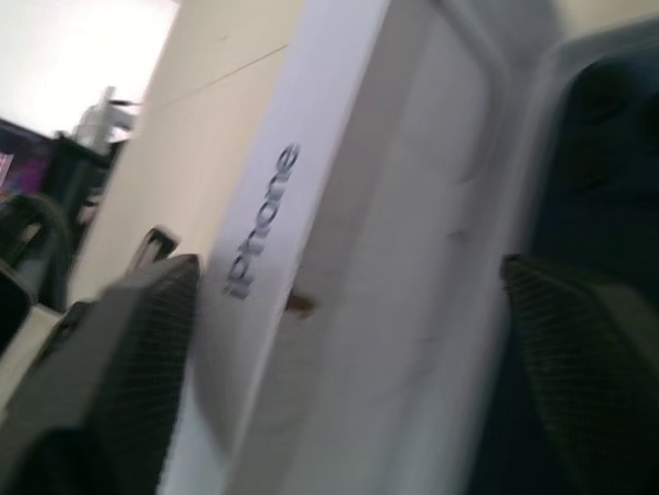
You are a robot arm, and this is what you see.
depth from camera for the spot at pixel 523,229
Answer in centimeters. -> 13.9 centimeters
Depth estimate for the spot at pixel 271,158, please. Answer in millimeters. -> 94 millimeters
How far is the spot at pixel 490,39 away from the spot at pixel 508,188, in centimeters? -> 4.1 centimeters
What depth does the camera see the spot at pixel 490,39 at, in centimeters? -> 13.7 centimeters
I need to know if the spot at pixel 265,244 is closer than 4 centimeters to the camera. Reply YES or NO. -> NO
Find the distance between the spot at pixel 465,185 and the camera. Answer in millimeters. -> 133 millimeters
